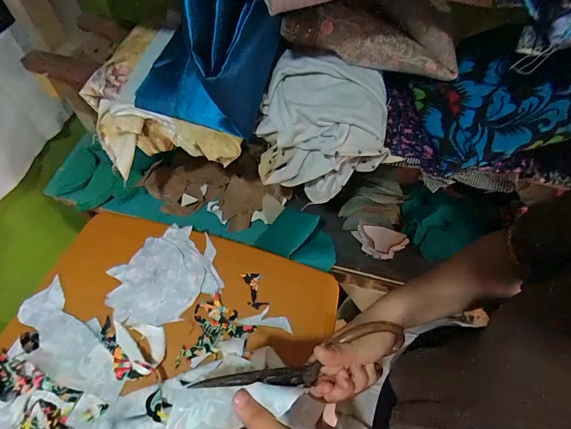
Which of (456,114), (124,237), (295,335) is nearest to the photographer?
(456,114)

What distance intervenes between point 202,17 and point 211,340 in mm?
446

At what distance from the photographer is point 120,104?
19.31 inches

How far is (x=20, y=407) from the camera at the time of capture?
44.1cm

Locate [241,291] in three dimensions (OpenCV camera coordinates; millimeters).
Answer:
(-74, 128, 552)

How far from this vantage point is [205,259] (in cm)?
57.1

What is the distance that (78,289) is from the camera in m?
0.53

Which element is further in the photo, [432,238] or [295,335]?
[432,238]

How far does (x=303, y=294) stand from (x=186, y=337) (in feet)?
0.64

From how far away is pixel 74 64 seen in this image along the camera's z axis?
56.9 centimetres

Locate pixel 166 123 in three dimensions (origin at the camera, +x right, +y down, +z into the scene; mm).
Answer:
(-182, -138, 507)

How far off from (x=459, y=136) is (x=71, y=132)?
0.89 metres

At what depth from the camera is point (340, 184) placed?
0.53 m

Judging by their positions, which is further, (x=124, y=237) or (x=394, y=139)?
(x=124, y=237)

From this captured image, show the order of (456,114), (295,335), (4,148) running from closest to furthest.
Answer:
(456,114)
(295,335)
(4,148)

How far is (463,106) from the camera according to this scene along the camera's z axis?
1.515ft

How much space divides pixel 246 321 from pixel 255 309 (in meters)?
0.02

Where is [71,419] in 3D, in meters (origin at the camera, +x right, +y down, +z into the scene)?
(-0.285, 0.272, 0.440)

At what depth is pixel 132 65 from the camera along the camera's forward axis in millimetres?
500

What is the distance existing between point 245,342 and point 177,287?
14.2cm

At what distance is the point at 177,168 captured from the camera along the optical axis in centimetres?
74.7

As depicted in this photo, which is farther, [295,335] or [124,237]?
[124,237]

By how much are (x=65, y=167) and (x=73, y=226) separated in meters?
0.25
